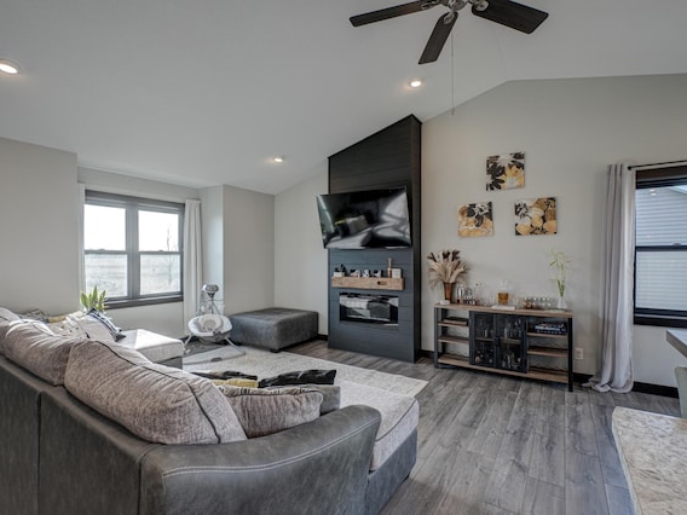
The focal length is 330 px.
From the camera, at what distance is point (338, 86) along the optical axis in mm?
3321

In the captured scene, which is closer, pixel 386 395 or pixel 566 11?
pixel 386 395

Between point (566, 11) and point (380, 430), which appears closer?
point (380, 430)

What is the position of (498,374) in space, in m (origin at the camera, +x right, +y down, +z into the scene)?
(1.77, 1.32, 3.69)

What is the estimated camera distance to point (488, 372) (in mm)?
3742

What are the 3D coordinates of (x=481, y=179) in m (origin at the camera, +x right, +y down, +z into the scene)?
(1.72, -0.97, 4.03)

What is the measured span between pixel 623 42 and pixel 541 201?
1518 mm

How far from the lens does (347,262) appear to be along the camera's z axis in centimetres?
475

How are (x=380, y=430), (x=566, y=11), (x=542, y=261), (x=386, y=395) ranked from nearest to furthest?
1. (x=380, y=430)
2. (x=386, y=395)
3. (x=566, y=11)
4. (x=542, y=261)

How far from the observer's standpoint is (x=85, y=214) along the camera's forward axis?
416 centimetres

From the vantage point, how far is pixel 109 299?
4.38 m

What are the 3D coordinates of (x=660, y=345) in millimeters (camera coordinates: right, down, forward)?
(3102, 856, 3136)

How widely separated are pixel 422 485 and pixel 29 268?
13.5ft

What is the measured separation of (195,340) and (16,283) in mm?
2301

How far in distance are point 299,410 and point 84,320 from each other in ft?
9.48

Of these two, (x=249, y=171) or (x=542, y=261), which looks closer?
(x=542, y=261)

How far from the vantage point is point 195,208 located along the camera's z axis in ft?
17.0

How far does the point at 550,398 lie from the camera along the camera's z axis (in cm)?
312

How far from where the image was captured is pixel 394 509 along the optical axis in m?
1.78

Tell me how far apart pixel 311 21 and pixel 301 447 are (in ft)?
9.27

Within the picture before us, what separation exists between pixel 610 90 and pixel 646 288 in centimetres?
208

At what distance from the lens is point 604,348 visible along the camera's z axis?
325 cm

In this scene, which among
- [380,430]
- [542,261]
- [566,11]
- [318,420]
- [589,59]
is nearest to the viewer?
[318,420]
